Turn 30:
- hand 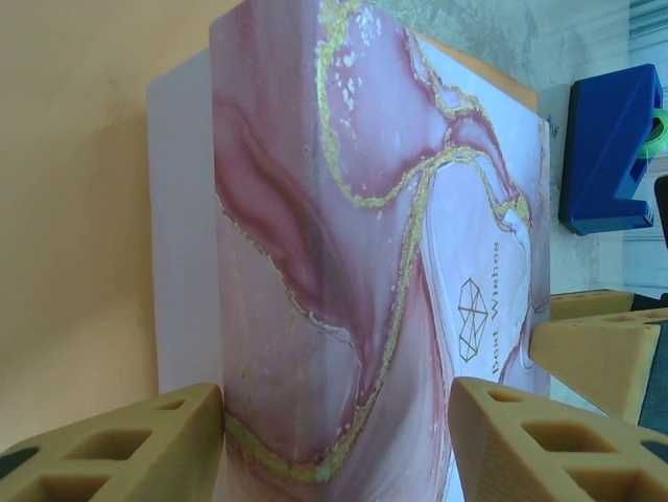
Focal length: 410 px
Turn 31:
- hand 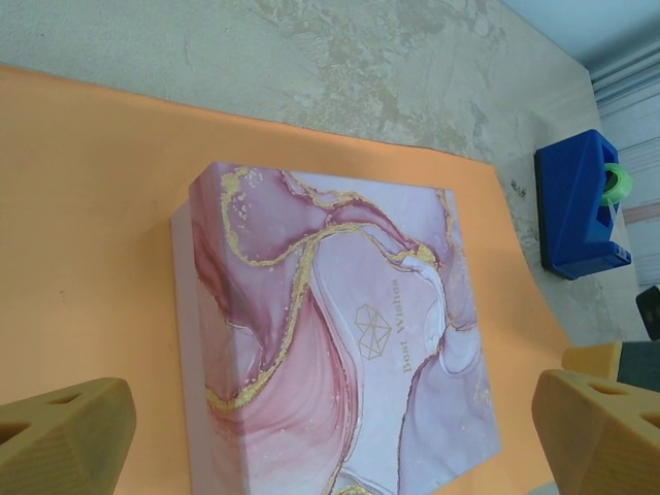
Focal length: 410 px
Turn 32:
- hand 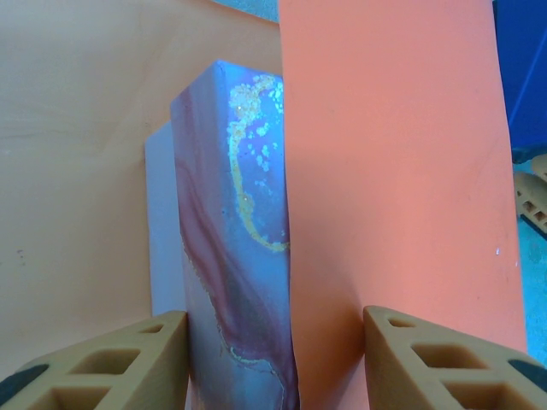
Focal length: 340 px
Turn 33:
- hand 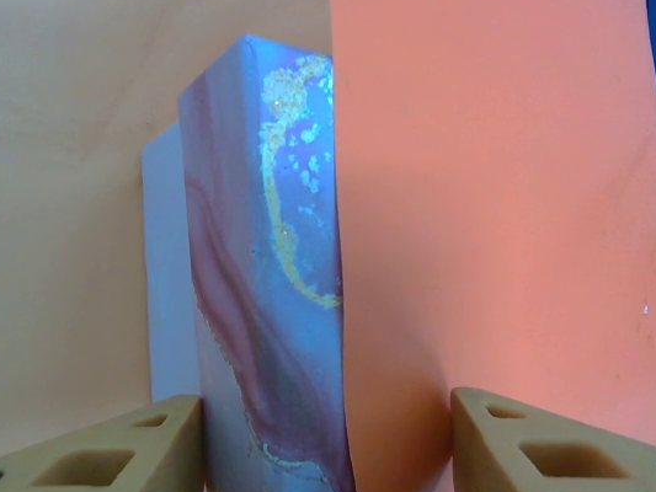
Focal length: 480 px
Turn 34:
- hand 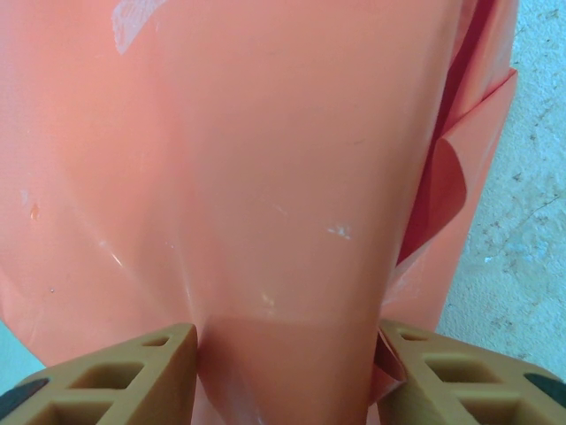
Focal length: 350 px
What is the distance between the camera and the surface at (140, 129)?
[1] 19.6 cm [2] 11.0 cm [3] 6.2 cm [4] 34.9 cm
2
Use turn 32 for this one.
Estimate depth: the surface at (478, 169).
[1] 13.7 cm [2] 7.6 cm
1
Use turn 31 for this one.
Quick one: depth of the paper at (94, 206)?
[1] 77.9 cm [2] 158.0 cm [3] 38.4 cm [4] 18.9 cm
4
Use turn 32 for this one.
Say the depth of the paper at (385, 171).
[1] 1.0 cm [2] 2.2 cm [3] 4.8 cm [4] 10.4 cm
4
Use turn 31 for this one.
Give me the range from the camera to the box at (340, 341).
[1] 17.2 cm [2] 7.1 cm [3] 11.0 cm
1
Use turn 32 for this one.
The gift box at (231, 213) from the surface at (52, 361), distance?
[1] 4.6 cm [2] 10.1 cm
1
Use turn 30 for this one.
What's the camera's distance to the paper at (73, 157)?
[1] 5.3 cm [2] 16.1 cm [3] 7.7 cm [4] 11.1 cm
4
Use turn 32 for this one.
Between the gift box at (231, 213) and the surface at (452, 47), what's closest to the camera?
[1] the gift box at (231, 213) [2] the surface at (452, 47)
1
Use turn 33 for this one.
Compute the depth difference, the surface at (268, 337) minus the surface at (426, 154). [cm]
-2.2 cm
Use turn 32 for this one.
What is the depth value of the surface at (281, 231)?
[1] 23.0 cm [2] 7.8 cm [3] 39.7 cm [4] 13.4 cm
2
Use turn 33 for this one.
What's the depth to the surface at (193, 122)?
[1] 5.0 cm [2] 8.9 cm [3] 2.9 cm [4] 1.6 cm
2
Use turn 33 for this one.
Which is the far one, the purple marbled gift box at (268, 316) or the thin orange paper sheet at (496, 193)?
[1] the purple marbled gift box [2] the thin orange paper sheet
2
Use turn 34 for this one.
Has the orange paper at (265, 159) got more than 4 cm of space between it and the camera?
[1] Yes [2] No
1
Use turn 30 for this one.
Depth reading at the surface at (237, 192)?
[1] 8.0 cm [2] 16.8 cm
1
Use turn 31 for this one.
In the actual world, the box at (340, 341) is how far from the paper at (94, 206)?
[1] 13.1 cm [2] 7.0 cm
1
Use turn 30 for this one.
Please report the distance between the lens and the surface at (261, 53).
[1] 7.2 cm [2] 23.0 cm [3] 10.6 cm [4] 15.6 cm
1
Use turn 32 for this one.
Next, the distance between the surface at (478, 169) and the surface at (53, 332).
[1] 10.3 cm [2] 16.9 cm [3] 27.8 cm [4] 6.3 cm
2
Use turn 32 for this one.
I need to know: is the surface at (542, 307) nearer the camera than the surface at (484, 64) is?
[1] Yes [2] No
2
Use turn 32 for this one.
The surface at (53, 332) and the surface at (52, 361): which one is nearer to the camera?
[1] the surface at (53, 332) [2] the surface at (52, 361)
2
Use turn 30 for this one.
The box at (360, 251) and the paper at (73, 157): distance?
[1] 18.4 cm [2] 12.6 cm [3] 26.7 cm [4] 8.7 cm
4
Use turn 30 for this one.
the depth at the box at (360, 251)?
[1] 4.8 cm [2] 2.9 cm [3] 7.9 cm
3
